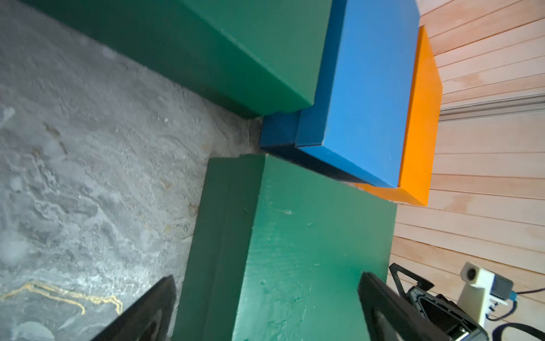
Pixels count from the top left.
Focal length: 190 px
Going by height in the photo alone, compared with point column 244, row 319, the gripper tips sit higher.
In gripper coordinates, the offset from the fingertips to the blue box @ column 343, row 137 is 0.09 m to the right, 0.02 m up and 0.16 m forward.
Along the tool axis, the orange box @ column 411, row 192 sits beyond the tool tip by 0.29 m.
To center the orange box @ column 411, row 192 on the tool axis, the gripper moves 0.31 m to the right and 0.13 m down.
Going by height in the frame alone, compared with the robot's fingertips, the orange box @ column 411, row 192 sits higher.
